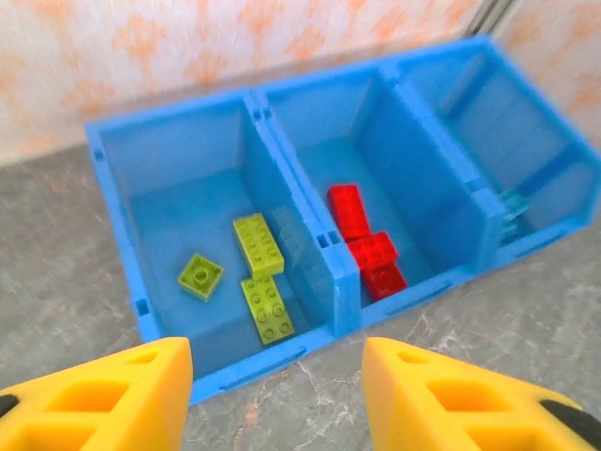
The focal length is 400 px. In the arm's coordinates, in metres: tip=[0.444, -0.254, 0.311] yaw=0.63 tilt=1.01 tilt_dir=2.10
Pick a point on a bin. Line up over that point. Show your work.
Bin: at (170, 118)
Going straight down, the gripper lands at: (226, 423)
Error right in the image ≈ -0.069 m
Error up in the image ≈ 0.237 m
Image right, in the arm's axes = (cos(yaw), sin(yaw)) = (cos(0.63), sin(0.63)) = (0.808, 0.589)
Image up, in the arm's axes = (-sin(yaw), cos(yaw)) = (-0.589, 0.808)
Move = error right × image right + error up × image up = -0.069 × (0.808, 0.589) + 0.237 × (-0.589, 0.808) = (-0.195, 0.151) m
Goal = tip + move = (0.444, -0.254) + (-0.195, 0.151) = (0.249, -0.103) m
Length of the move = √((-0.195)² + 0.151²) = 0.247 m
Already lined up (within 0.02 m)? 0.247 ≥ 0.02, so no
